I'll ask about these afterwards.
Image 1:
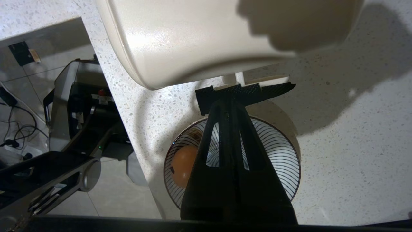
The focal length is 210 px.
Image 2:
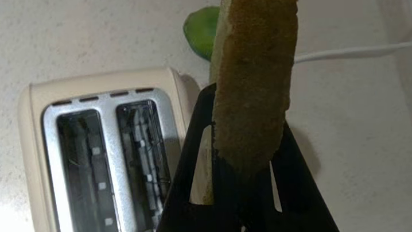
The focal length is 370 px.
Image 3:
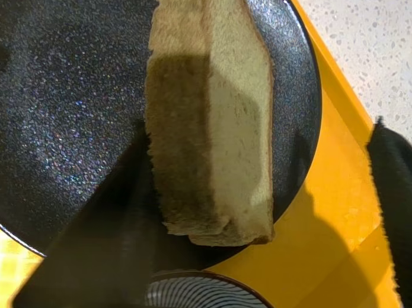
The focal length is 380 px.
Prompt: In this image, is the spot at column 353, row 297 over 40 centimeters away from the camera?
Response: no

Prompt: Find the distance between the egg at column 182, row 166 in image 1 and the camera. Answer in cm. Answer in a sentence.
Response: The distance between the lens and the egg at column 182, row 166 in image 1 is 26.1 centimeters.

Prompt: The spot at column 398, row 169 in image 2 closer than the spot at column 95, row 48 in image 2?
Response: no

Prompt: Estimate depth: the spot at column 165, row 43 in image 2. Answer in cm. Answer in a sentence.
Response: Relative to the camera, the spot at column 165, row 43 in image 2 sits at a depth of 45.6 centimeters.

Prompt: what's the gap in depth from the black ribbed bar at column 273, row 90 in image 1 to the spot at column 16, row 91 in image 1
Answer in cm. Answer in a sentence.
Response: Subtracting the depth of the black ribbed bar at column 273, row 90 in image 1 from that of the spot at column 16, row 91 in image 1 gives 97.7 centimeters.

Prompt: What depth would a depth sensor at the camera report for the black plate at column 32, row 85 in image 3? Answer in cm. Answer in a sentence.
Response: The black plate at column 32, row 85 in image 3 sits 19.7 centimeters from the camera.

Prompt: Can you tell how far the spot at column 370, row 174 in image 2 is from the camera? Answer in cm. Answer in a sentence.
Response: The estimated depth of the spot at column 370, row 174 in image 2 from the camera is 50.8 centimeters.

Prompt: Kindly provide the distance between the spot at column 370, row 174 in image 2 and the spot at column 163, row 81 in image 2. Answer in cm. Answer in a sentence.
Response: The direct distance between the spot at column 370, row 174 in image 2 and the spot at column 163, row 81 in image 2 works out to 36.1 centimeters.

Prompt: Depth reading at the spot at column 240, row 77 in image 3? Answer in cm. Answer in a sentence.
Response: The distance between the lens and the spot at column 240, row 77 in image 3 is 11.6 centimeters.

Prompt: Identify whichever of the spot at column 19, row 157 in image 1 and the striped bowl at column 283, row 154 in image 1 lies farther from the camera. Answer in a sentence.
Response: Of the two, the spot at column 19, row 157 in image 1 and the striped bowl at column 283, row 154 in image 1, the farther is the spot at column 19, row 157 in image 1.

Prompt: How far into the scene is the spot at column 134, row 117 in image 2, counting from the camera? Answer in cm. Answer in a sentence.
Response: The spot at column 134, row 117 in image 2 appears at a camera distance of 27.1 centimeters.

